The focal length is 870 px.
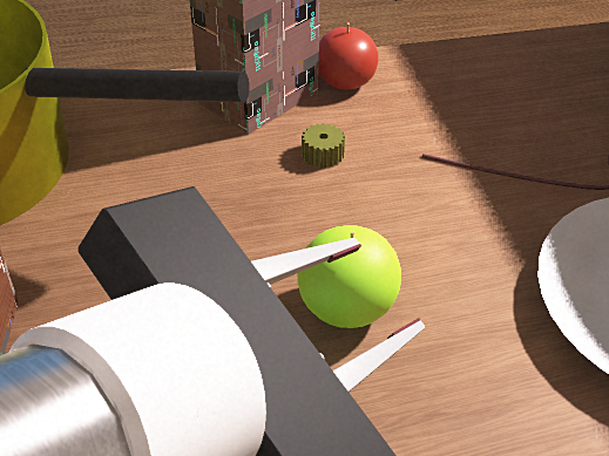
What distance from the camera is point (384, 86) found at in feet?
2.820

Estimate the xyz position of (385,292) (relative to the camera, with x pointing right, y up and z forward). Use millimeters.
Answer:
(56, -45, 603)

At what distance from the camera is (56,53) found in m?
2.456

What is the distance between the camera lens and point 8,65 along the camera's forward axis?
80.1 centimetres

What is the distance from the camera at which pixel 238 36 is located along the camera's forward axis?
2.407ft

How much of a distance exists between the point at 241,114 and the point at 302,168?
3.05 inches

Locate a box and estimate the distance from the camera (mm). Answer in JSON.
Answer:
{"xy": [257, 11], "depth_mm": 725}

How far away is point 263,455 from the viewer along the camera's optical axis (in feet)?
0.952

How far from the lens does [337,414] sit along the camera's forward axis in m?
0.309

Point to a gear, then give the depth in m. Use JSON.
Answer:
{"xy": [323, 145], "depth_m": 0.758}

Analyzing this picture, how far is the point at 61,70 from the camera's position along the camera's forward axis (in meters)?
0.660

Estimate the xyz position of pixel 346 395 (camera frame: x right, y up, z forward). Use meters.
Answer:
(0.015, -0.061, 0.317)

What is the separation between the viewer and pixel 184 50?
97.55 inches

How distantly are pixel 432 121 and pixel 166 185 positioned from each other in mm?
256
